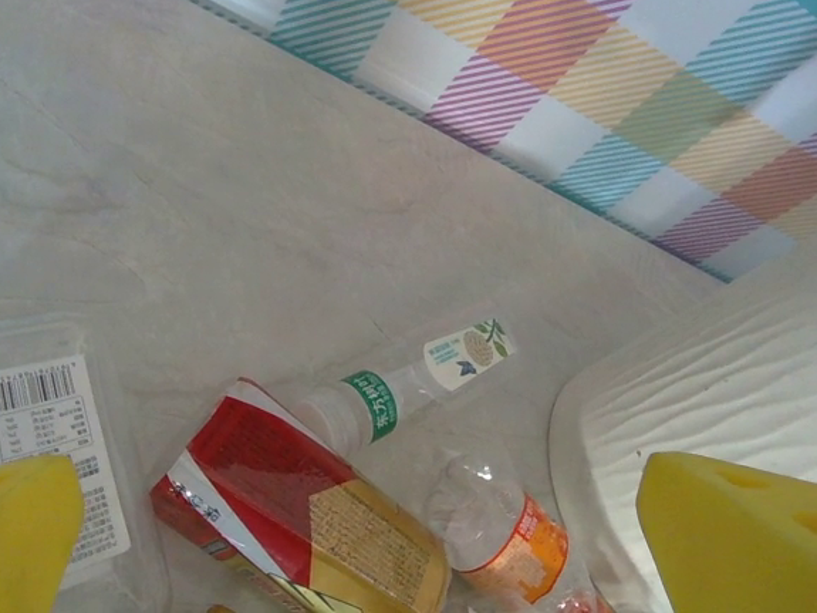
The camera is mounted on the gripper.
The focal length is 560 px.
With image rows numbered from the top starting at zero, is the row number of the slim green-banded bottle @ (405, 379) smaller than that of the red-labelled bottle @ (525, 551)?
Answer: yes
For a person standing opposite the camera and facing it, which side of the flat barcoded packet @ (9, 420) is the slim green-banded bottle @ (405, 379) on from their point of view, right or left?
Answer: left
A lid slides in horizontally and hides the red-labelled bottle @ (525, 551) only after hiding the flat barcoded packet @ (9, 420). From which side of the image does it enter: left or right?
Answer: left
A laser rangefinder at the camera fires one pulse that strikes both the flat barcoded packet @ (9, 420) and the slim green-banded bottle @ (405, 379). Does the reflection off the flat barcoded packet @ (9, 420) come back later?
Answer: no
